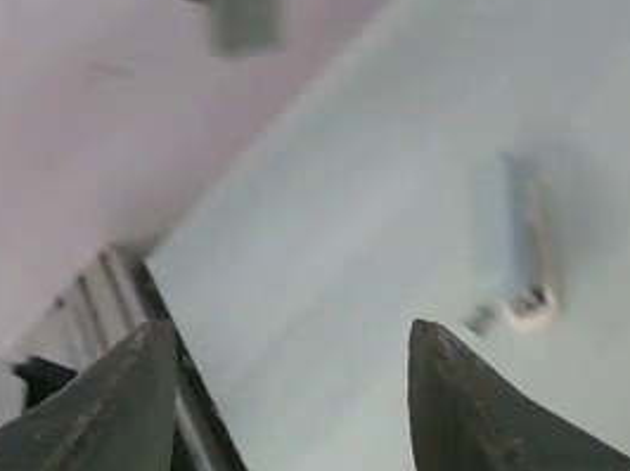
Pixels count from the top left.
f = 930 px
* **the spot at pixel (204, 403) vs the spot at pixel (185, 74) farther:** the spot at pixel (185, 74)
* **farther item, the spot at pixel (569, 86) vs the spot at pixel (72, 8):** the spot at pixel (72, 8)
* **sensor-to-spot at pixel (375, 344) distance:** 57.7cm
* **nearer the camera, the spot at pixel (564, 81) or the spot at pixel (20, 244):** the spot at pixel (564, 81)
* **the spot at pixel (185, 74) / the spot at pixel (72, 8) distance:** 10.8cm
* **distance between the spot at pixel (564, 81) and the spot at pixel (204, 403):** 32.3cm
